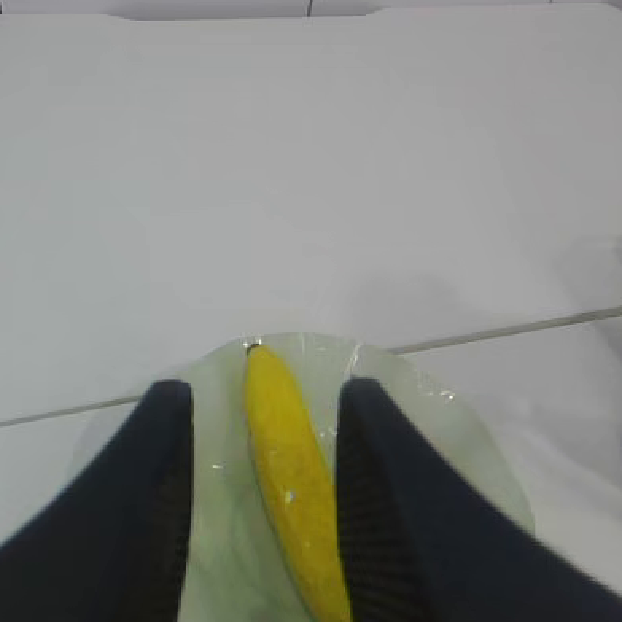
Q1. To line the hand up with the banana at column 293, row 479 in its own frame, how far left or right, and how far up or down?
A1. Shift 1.8 cm to the right and 21.4 cm down.

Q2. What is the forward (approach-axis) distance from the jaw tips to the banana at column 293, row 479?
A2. That'd be 25.8 cm.

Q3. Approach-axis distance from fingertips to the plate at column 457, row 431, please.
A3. 29.5 cm forward.

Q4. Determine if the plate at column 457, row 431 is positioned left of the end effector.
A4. no

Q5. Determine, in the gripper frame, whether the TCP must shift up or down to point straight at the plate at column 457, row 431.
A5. In the gripper frame, pointing straight at the plate at column 457, row 431 requires the gripper to move down.

